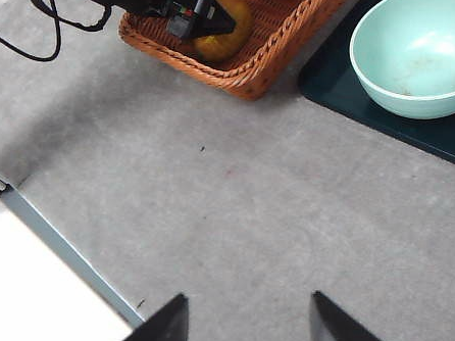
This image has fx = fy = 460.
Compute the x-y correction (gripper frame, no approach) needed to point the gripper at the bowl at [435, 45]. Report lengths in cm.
16.5 cm to the right, 5.0 cm up

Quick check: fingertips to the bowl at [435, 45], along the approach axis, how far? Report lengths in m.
~0.324 m

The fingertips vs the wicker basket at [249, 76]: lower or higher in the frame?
Lower

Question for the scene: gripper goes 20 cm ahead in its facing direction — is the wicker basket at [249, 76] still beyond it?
Yes

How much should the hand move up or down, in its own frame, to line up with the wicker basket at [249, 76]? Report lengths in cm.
2.7 cm up

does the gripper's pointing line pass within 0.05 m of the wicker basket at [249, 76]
Yes

